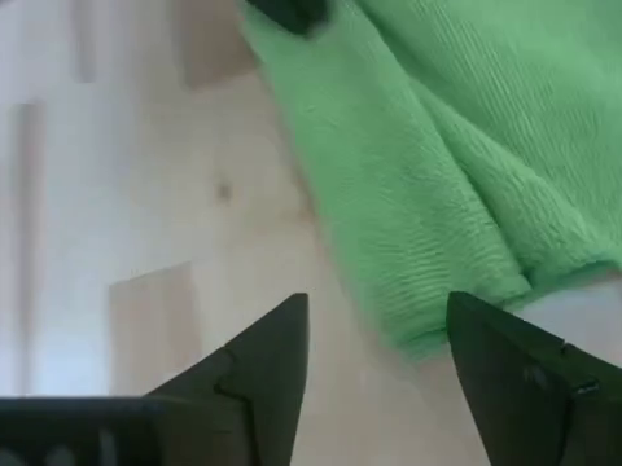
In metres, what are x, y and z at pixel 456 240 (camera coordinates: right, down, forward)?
(0.046, 0.002, 0.129)

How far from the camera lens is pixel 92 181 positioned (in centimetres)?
18.7

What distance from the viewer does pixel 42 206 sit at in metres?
0.192

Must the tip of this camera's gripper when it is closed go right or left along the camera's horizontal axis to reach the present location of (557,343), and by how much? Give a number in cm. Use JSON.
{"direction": "right", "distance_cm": 2.6}

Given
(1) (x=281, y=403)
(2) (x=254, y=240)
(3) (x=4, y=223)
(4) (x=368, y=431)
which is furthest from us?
(3) (x=4, y=223)

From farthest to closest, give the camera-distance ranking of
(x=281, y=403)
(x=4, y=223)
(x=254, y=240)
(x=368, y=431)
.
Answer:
1. (x=4, y=223)
2. (x=254, y=240)
3. (x=368, y=431)
4. (x=281, y=403)

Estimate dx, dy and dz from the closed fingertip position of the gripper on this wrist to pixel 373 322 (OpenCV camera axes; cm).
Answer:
(0.3, 1.1, 3.1)

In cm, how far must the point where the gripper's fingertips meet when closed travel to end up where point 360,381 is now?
4.1

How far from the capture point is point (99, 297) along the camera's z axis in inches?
6.79

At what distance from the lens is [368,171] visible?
0.147 meters

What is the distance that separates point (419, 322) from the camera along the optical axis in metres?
0.127

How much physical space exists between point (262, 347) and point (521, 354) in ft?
0.145

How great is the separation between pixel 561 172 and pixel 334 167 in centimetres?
7.5

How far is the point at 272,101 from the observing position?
0.563 feet

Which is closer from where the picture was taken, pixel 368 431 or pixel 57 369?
pixel 368 431

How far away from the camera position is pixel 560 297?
0.409 feet

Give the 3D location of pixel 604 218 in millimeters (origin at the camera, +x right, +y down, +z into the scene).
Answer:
(91, -5, 123)

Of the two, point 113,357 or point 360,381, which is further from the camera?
point 113,357

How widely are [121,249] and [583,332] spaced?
170 mm

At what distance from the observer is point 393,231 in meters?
0.138

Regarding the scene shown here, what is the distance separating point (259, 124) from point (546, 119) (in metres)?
0.105

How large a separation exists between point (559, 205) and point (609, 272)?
0.026 metres

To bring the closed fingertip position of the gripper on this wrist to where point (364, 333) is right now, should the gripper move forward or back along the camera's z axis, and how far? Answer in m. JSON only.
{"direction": "forward", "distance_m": 0.031}

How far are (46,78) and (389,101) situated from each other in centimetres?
17.0

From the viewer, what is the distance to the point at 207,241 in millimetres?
165

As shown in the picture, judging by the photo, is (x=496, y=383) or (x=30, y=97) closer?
(x=496, y=383)

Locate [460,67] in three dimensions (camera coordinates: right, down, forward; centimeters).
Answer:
(5.3, -5.9, 14.6)
